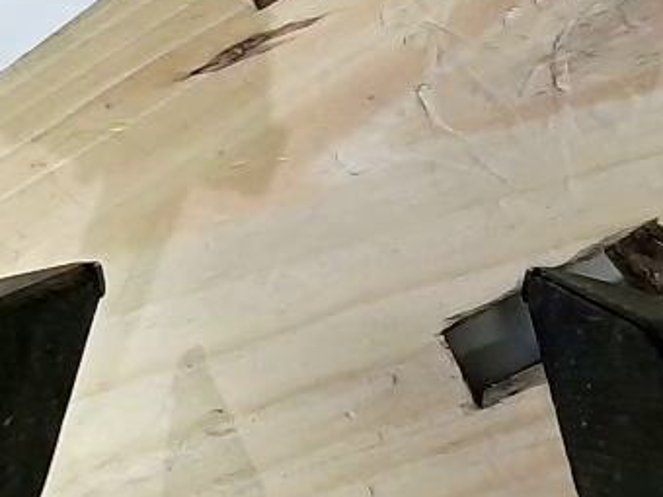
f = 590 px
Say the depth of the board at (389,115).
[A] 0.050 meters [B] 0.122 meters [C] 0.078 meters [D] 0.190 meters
B
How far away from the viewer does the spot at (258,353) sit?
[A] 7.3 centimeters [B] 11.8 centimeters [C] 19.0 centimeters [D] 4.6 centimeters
B
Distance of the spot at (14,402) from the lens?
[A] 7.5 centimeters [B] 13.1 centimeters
A
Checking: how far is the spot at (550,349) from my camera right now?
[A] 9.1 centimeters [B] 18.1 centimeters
A
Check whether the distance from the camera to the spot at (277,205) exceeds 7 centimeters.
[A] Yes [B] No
A
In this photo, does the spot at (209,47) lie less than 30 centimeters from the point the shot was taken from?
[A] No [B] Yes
B
